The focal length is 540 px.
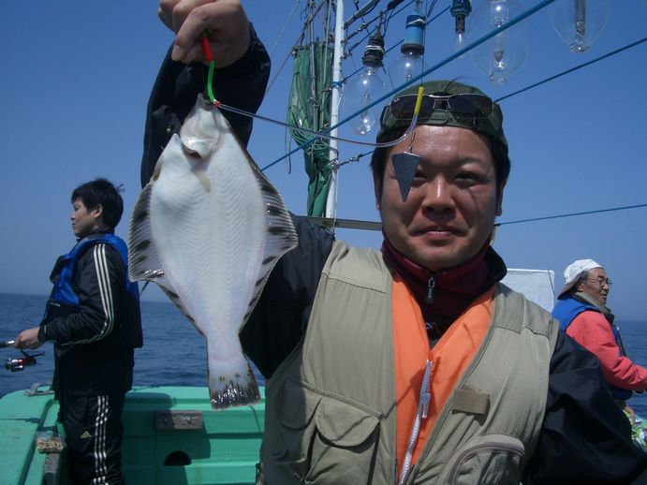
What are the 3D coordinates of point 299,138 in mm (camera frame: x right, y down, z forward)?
(-293, -1258, 6504)

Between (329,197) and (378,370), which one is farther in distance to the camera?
(329,197)

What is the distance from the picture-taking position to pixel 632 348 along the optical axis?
26844mm

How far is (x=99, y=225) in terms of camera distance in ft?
12.4

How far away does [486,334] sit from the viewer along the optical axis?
1.69 meters

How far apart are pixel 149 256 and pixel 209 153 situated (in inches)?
12.5

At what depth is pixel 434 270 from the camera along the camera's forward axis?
1.74m

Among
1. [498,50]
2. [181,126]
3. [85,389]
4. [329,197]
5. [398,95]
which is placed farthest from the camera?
[329,197]

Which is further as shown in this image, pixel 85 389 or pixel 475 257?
pixel 85 389

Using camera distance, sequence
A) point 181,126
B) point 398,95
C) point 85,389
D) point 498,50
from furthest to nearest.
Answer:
point 498,50 > point 85,389 > point 398,95 > point 181,126

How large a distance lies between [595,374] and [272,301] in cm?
100

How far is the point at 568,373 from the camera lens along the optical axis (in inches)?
63.9

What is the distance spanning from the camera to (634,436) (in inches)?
168

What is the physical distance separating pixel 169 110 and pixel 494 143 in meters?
1.04

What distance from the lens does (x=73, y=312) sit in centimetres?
357

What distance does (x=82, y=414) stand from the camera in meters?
3.39

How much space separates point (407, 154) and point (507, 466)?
0.95m

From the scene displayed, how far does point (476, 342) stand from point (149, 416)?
10.0 ft

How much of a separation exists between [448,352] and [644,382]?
3523mm

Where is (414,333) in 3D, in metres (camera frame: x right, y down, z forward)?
(0.28, 0.28, 1.65)

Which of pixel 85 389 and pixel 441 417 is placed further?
pixel 85 389

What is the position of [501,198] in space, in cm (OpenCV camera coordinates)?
(62, -15, 188)

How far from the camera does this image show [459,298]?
1.81 m
